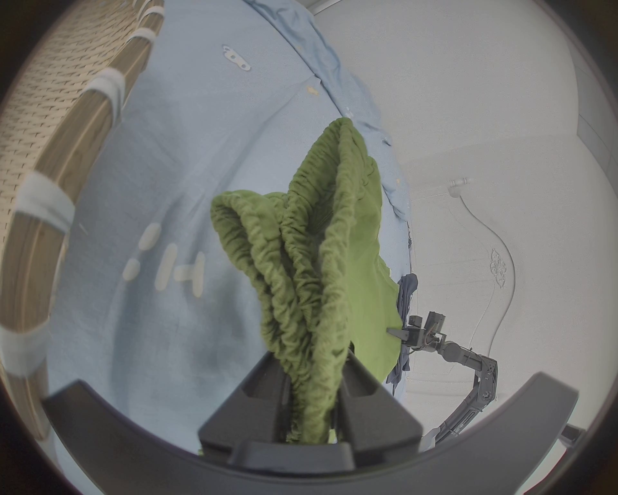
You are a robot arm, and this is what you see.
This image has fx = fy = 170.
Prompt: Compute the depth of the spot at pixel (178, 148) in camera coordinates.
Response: Roughly 3.4 inches from the viewpoint.

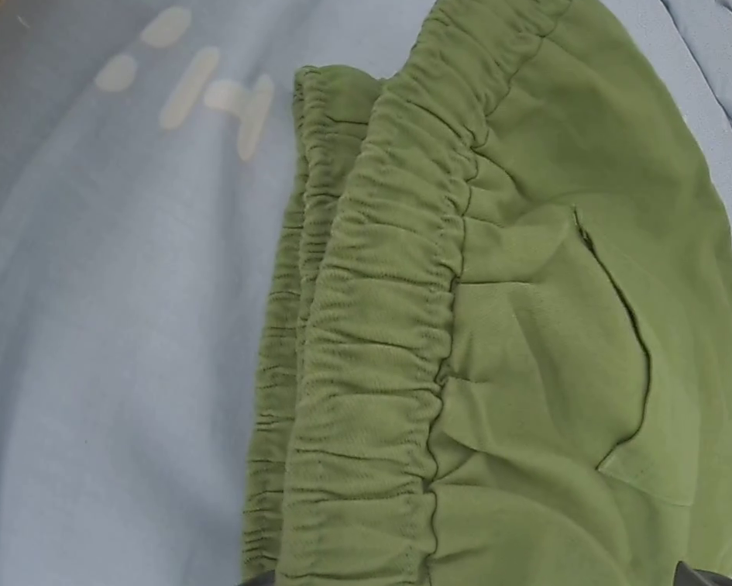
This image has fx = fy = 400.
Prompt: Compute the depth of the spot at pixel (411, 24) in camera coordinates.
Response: Roughly 6.1 inches from the viewpoint.

